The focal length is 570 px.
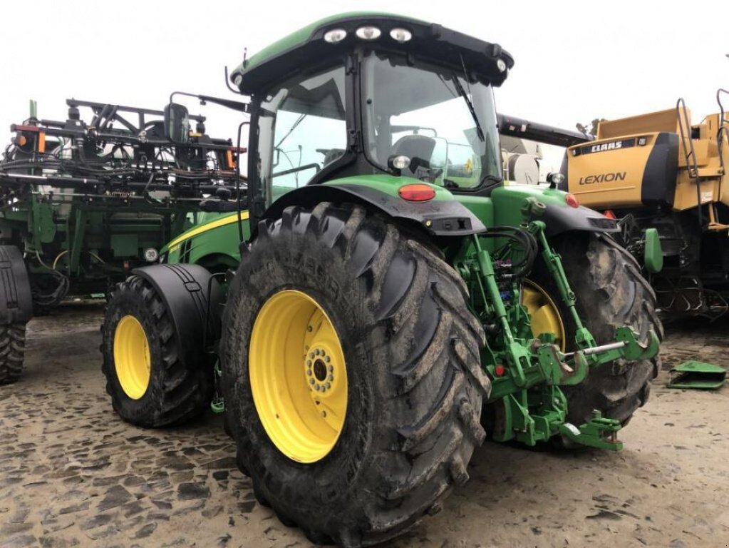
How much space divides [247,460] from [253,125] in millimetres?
1955

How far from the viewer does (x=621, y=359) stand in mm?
2906

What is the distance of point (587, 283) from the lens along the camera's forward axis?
301 cm

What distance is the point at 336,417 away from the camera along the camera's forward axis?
8.58ft

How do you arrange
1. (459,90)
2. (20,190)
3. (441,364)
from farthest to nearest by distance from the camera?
(20,190) > (459,90) > (441,364)

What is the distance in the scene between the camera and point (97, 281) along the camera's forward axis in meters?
6.64

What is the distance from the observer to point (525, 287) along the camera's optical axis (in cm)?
323

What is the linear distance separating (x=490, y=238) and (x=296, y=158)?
3.85 ft

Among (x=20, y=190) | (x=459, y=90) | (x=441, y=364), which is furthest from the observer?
(x=20, y=190)

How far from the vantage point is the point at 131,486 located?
2.91 m

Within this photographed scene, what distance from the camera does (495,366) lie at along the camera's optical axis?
241cm

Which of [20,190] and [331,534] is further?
[20,190]

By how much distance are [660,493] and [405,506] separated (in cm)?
149

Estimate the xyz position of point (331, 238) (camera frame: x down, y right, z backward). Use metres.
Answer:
(-0.14, -0.13, -2.27)

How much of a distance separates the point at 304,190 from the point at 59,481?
2020 mm

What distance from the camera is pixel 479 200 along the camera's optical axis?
304 cm

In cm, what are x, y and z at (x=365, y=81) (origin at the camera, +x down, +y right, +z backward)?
(-91, 1, -269)

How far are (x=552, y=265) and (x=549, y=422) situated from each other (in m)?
0.82

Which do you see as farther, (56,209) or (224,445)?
(56,209)

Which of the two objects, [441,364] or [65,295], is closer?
[441,364]

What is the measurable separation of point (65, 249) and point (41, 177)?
1.09 meters

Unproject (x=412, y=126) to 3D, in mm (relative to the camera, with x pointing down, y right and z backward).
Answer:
(-742, 241, -2859)

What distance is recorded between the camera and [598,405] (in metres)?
2.98
